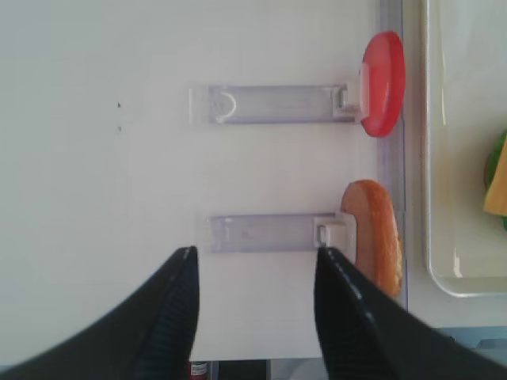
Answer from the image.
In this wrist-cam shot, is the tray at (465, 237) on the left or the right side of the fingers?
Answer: right
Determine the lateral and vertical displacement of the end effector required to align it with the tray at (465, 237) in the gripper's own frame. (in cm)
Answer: right: 19.1, down: 11.2
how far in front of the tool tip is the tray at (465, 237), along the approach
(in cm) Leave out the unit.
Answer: 20.2
